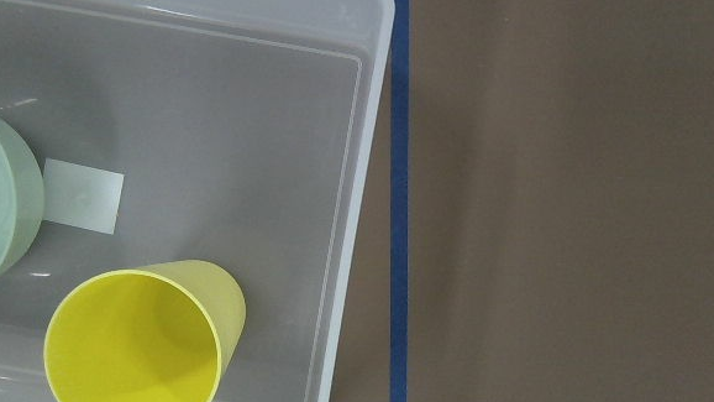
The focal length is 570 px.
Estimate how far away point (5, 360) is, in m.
0.33
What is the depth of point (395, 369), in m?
0.33
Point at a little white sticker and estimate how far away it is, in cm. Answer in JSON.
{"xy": [82, 193], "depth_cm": 32.5}
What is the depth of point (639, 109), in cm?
32.0
